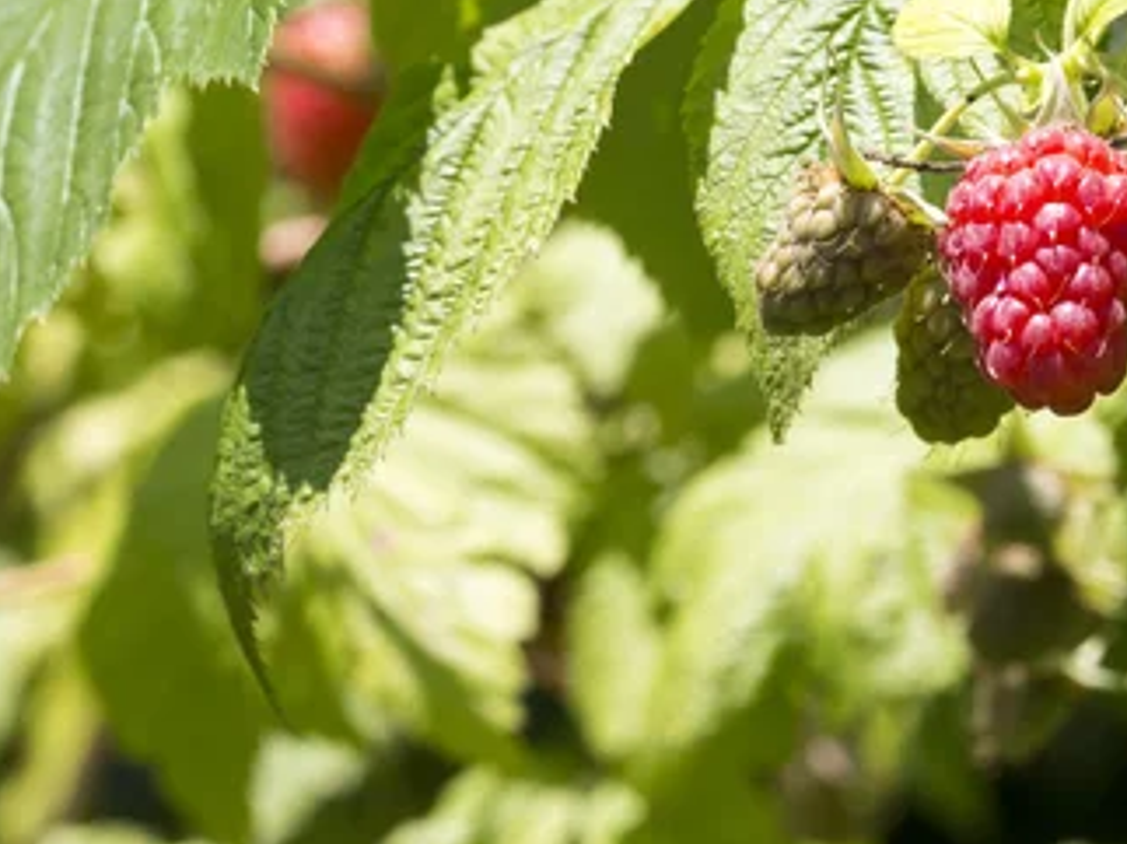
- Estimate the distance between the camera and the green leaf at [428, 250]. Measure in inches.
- About 14.3 in.
